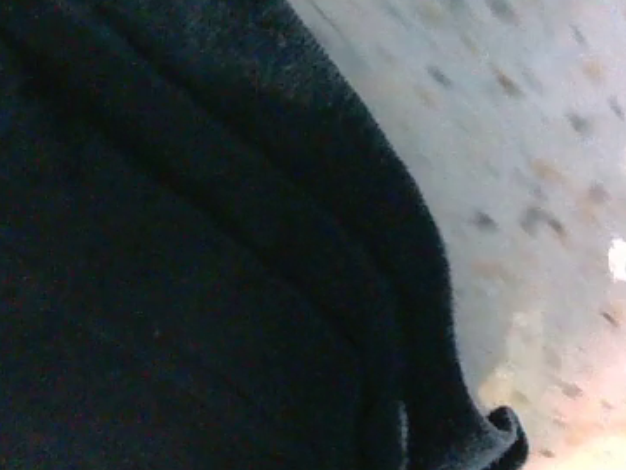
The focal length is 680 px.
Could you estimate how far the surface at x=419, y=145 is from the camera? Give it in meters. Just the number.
0.08

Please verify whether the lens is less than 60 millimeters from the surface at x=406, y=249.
No.

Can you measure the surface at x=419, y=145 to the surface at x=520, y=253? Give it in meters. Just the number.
0.02

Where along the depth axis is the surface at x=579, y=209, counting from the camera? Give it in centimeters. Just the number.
8

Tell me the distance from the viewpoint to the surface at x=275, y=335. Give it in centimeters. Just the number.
9

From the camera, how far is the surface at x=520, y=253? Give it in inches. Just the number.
3

